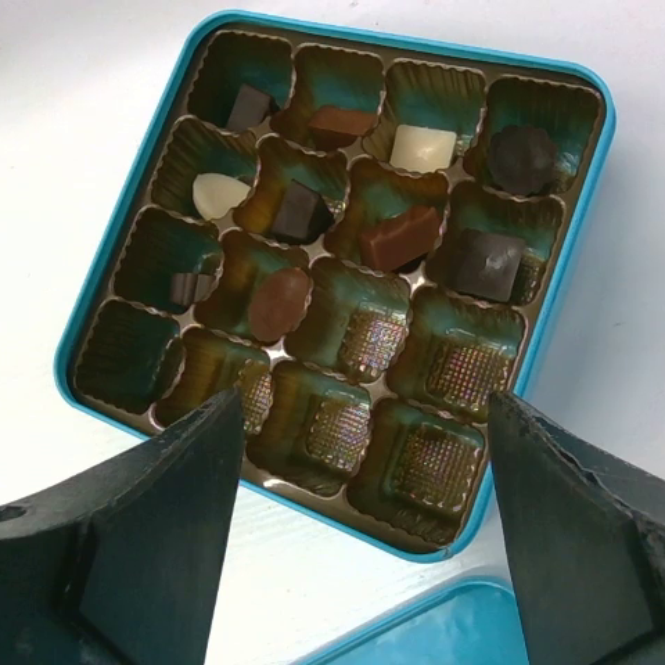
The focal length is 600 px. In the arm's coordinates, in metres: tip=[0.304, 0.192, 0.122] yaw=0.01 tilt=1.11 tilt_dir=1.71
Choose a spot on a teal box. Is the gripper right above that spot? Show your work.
Teal box: at (410, 426)
Where the gripper would land: (426, 426)
Offset right in the picture: about -0.007 m
Offset up in the picture: about 0.001 m
Picture right, in the arm's axes = (cos(yaw), sin(yaw)) = (cos(0.01), sin(0.01)) = (1.000, 0.010)
Picture up, in the arm's axes = (-sin(yaw), cos(yaw)) = (-0.010, 1.000)
Move = offset right * picture right + offset up * picture up = -0.007 * (1.000, 0.010) + 0.001 * (-0.010, 1.000) = (-0.007, 0.001) m
Goal = tip + move = (0.304, 0.192) + (-0.007, 0.001) = (0.297, 0.193) m
Length of the move = sqrt((-0.007)^2 + 0.001^2) = 0.007 m
Lined up (within 0.02 m)? 0.007 < 0.02, so yes
